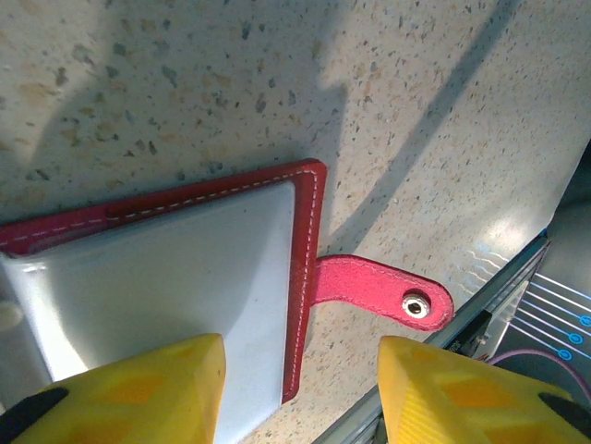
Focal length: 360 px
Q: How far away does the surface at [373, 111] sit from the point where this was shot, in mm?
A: Approximately 118 mm
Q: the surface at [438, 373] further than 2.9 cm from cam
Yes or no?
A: Yes
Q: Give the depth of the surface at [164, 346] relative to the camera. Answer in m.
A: Approximately 0.082 m
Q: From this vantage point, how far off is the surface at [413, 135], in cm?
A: Approximately 14.1 cm
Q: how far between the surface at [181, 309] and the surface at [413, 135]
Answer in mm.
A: Approximately 107 mm
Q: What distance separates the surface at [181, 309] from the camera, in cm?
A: Approximately 8.4 cm
